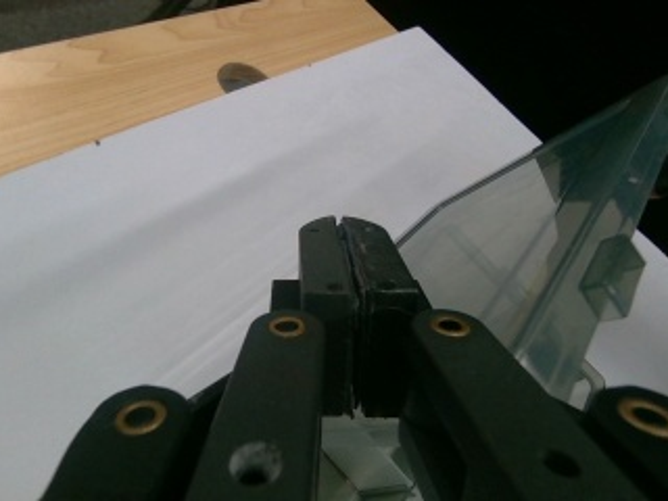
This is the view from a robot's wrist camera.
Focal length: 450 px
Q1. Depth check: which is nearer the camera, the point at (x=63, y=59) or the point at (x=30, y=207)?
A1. the point at (x=30, y=207)

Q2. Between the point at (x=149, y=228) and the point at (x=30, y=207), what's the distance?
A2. 59 mm

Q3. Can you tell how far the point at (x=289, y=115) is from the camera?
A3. 335 mm

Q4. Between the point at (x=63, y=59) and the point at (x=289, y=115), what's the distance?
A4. 161 mm

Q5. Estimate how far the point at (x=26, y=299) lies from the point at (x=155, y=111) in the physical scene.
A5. 167 mm

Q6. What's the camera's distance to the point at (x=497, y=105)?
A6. 487 mm

